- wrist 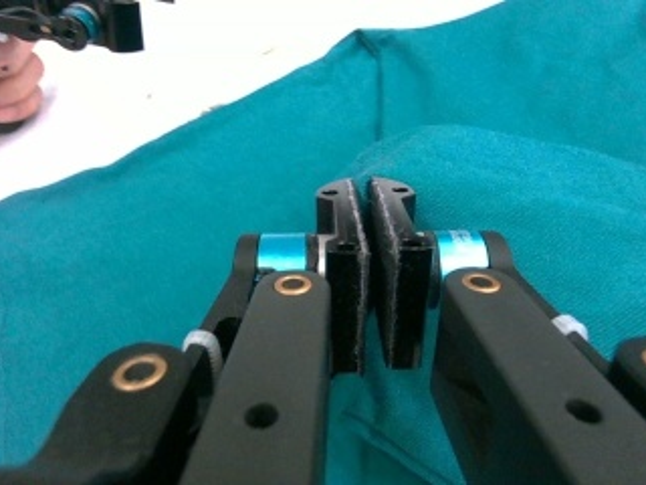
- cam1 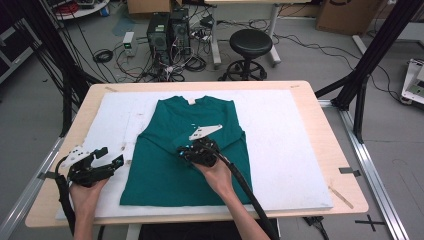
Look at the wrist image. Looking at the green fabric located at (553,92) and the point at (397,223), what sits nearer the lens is the point at (397,223).
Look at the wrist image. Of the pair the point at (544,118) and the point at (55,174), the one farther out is the point at (55,174).
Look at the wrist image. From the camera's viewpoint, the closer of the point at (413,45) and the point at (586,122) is the point at (586,122).
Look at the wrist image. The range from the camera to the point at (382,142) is 19.7 centimetres.
